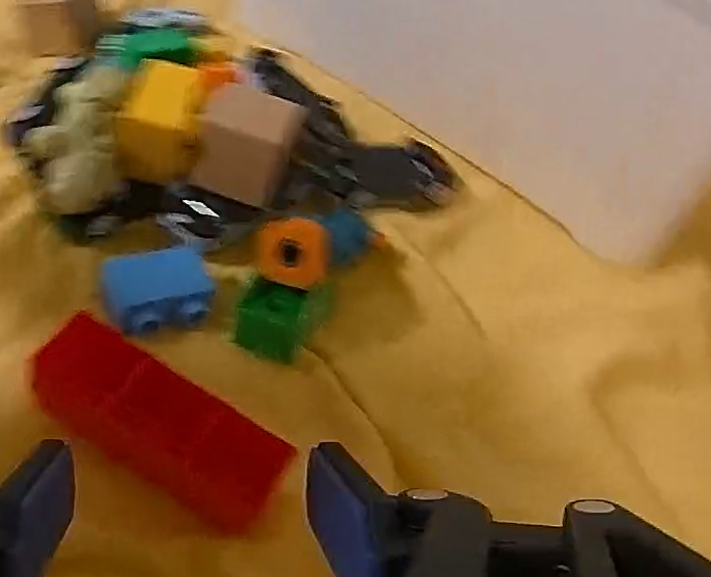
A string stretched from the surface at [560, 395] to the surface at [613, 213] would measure 10cm.
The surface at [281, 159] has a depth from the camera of 25cm.
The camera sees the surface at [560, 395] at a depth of 26cm.
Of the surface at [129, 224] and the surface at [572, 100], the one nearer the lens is the surface at [129, 224].
